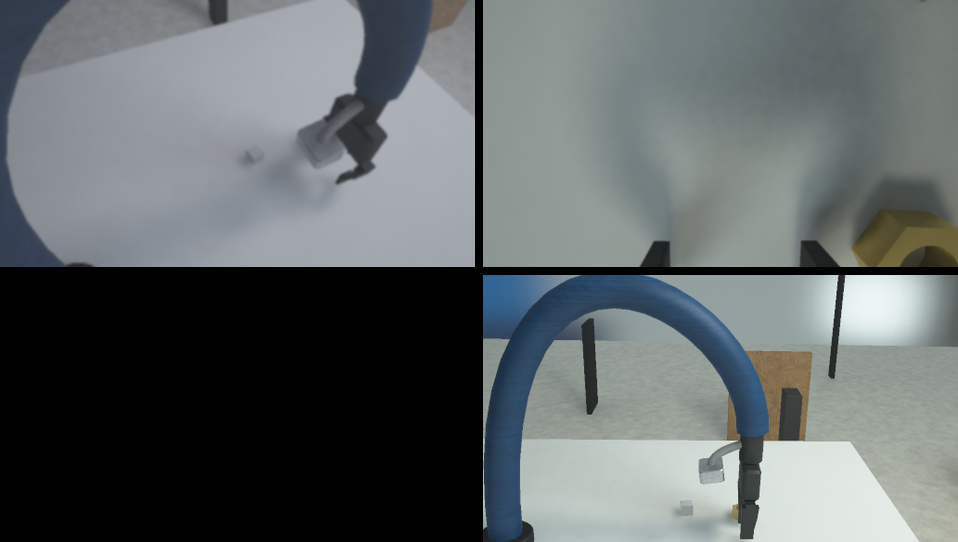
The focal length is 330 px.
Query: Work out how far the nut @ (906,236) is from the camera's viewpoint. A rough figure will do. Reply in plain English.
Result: By my estimate, the nut @ (906,236) is 0.11m from the camera.
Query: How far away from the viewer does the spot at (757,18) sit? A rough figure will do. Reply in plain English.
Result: From the lens, the spot at (757,18) is about 0.11m away.
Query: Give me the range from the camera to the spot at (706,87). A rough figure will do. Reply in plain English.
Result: From the viewpoint of this photo, the spot at (706,87) is 0.12m away.
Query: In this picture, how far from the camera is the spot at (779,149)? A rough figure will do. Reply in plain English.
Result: In this image, the depth of the spot at (779,149) is roughly 0.12m.
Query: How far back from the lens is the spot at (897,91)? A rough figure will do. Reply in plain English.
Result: From the lens, the spot at (897,91) is about 0.12m away.
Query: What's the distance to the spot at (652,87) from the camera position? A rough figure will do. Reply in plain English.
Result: The depth of the spot at (652,87) is 0.12m.
